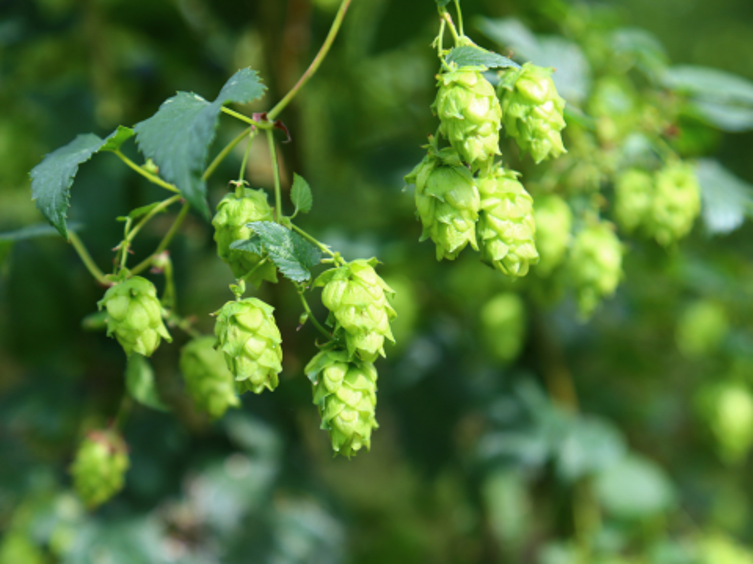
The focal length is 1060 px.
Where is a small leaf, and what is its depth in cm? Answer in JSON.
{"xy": [479, 58], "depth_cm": 31.1}
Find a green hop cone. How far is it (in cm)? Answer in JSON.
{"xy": [446, 202], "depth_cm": 31.4}
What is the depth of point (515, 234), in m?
0.33
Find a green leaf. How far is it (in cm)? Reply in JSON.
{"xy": [192, 133], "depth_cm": 30.0}
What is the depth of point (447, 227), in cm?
31.6
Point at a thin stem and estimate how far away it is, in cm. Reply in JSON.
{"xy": [145, 173], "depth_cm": 34.3}
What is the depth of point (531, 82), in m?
0.33
